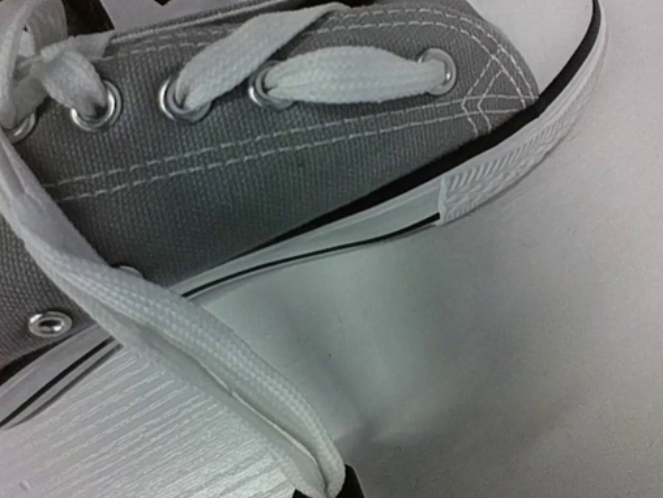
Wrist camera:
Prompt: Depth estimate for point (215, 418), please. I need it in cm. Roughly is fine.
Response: 11 cm

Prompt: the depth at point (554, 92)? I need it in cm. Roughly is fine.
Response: 10 cm

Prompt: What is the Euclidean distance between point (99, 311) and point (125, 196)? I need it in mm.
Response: 20 mm

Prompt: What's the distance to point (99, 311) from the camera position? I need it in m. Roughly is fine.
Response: 0.06 m

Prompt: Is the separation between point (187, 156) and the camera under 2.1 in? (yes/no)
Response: No

